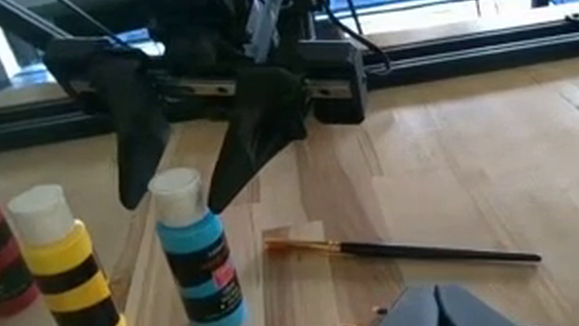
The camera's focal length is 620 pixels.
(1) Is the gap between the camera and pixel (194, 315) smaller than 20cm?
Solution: No
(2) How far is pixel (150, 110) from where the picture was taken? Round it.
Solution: 37cm
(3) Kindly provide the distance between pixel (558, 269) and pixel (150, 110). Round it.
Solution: 26cm
